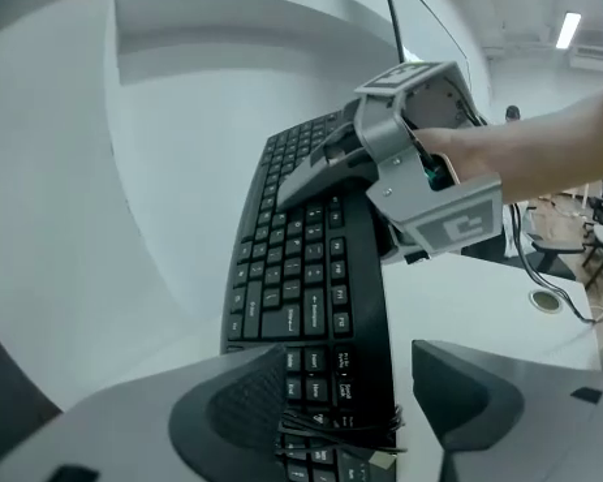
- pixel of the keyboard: (309, 262)
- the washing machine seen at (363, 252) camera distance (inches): not visible
